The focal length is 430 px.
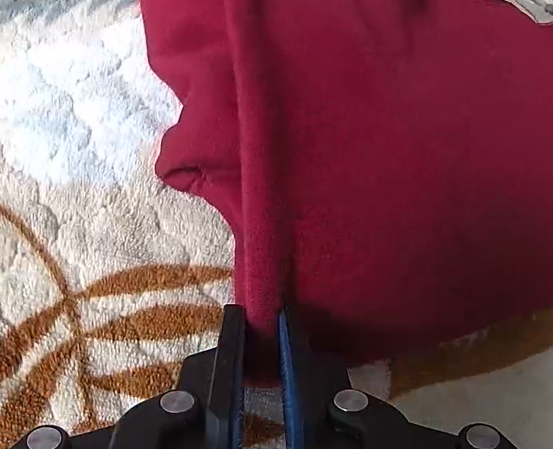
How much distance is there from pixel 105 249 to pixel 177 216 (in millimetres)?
28

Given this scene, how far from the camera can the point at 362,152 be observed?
14.6cm

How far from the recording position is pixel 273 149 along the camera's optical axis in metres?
0.136

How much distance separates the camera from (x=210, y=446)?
0.070 m

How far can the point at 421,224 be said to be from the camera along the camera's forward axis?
0.141 metres

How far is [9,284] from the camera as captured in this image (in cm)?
11.1

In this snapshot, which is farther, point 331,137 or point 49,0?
point 49,0

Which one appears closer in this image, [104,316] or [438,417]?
[104,316]

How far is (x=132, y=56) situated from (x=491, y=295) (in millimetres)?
178

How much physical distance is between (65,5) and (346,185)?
0.529 ft

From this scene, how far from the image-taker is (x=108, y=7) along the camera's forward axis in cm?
18.2

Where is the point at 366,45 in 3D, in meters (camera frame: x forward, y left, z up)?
(0.178, -0.041, 0.079)

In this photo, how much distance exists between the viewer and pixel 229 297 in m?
0.135

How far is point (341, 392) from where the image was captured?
0.081m

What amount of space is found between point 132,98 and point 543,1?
594 millimetres

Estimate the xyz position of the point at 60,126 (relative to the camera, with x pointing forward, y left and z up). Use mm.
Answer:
(143, 80, 37)

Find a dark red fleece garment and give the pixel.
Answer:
[403, 125]

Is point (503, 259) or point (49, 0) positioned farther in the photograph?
point (49, 0)
